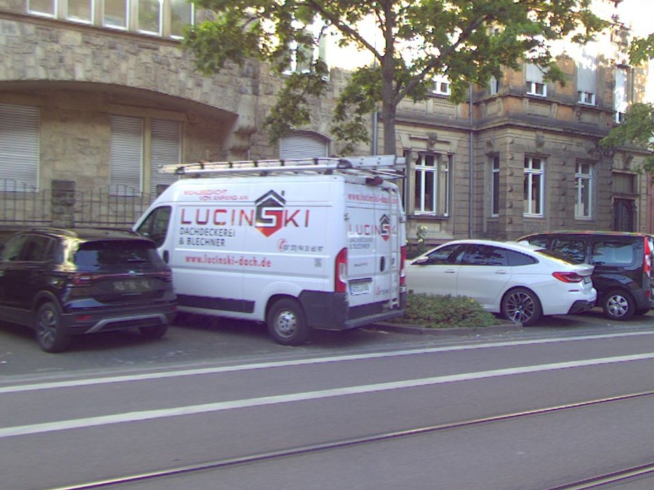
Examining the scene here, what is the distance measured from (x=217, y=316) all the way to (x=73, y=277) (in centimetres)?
323

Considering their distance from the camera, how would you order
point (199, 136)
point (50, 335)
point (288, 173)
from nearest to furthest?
point (50, 335) → point (288, 173) → point (199, 136)

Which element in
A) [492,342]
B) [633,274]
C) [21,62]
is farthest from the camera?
[21,62]

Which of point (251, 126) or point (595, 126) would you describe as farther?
point (595, 126)

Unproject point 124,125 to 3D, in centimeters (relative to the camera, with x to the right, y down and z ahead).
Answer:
(-511, -292, 1666)

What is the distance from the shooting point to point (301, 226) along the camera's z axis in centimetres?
917

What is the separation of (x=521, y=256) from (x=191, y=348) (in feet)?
21.0

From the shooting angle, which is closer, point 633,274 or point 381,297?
point 381,297

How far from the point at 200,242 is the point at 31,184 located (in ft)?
24.7

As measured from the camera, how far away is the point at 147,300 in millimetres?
9009

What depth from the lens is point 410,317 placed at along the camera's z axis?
10874 mm

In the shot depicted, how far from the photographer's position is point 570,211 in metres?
21.9

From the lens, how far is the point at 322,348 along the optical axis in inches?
352

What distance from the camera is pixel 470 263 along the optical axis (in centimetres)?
1249

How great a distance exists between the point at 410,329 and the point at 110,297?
4.65 meters

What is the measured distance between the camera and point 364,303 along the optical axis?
9.63m

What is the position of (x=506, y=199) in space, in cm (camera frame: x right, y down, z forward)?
(573, -138, 2020)

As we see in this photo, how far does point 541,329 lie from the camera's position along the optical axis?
11.0 meters

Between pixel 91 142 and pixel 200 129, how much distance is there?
8.95 ft

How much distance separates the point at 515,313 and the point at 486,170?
10.2 m

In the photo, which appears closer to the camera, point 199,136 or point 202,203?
point 202,203

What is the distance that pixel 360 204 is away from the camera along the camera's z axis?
946 centimetres

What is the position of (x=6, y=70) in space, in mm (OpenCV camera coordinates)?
(-6787, -3578, 14061)
